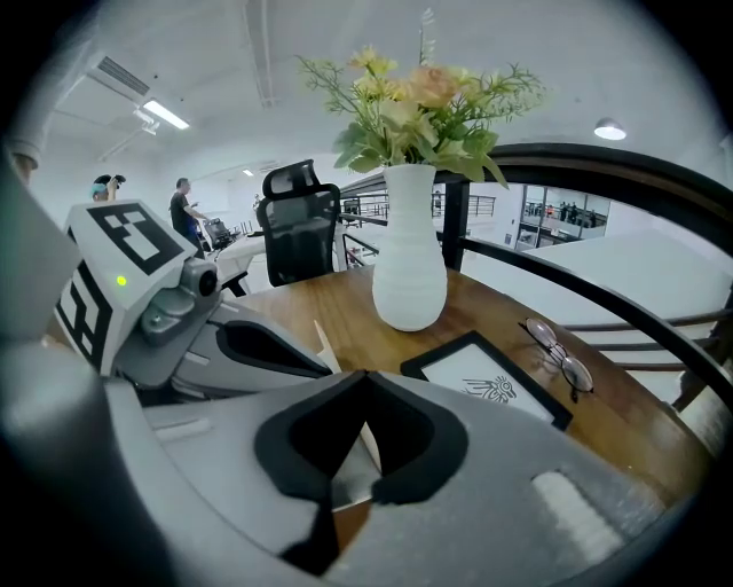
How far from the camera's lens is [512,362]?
0.151m

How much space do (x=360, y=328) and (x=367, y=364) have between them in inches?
2.52

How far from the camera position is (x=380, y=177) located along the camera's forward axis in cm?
70.3

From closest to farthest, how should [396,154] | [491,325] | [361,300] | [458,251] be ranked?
[396,154] < [491,325] < [361,300] < [458,251]

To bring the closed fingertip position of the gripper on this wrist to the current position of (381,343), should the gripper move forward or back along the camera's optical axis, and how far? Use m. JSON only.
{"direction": "forward", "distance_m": 0.111}

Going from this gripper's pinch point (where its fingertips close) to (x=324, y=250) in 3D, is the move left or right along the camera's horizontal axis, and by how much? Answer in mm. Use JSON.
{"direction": "left", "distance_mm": 210}

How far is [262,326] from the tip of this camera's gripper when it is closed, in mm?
83

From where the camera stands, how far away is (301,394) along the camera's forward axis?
70 millimetres

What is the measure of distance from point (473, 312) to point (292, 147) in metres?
5.051

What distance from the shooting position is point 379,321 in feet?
0.845

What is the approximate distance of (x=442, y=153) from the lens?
134mm

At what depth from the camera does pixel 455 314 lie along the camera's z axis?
252mm

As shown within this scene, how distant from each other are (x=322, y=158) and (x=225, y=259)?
4.292 meters

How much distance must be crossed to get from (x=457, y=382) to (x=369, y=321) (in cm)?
14.8

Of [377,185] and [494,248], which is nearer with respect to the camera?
[494,248]

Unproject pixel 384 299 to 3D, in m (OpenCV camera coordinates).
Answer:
(0.020, 0.015, 0.217)

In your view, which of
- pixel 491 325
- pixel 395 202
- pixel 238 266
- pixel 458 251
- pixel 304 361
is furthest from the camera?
pixel 238 266

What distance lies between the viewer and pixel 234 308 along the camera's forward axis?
121 mm

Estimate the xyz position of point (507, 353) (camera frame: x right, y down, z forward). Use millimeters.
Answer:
(174, 82, 173)

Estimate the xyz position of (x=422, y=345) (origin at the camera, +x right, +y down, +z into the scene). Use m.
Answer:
(0.068, 0.073, 0.207)

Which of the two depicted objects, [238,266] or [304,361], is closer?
[304,361]

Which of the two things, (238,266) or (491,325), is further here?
(238,266)

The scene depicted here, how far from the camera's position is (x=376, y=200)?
4347 mm

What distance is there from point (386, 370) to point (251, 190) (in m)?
5.388

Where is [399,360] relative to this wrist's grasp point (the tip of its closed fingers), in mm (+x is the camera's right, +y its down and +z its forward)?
(43, 32, 85)

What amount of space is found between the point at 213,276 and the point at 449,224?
0.517 m

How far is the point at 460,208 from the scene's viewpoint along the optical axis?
400mm
